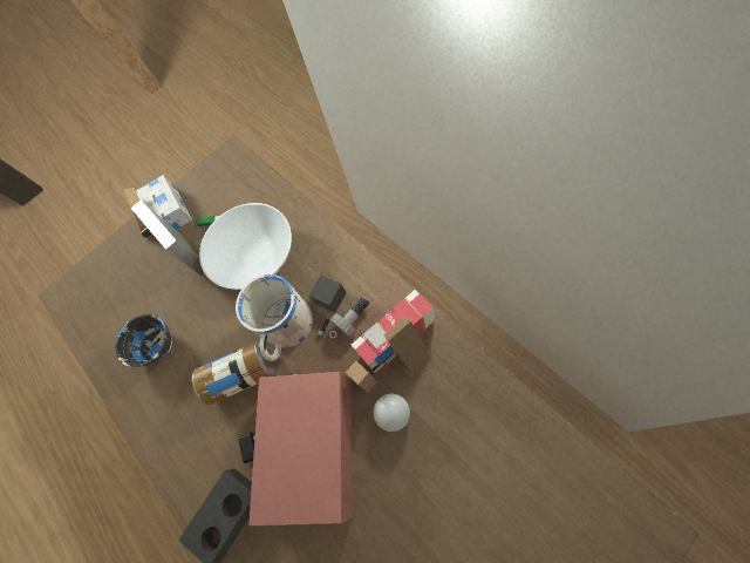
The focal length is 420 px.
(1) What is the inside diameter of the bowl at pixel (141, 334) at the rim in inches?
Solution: 4 inches
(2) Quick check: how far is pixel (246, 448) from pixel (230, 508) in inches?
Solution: 3 inches
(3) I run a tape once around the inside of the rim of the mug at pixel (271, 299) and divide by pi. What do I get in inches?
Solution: 4 inches
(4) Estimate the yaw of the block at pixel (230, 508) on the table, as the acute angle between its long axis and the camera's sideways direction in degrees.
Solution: 58 deg
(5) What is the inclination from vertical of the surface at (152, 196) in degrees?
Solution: 90 deg
